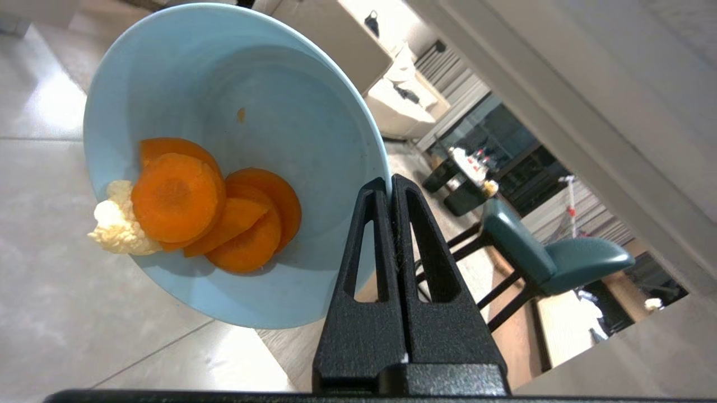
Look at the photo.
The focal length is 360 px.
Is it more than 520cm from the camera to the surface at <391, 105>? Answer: no
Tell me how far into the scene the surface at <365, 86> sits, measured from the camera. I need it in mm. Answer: Its depth is about 2155mm.
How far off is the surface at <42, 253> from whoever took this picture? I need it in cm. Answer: 74.4cm or so.
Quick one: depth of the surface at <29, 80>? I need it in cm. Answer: Roughly 103.1cm.
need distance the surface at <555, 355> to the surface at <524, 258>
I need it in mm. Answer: I'd say 1457mm.
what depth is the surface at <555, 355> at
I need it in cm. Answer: It's about 226.9cm away.
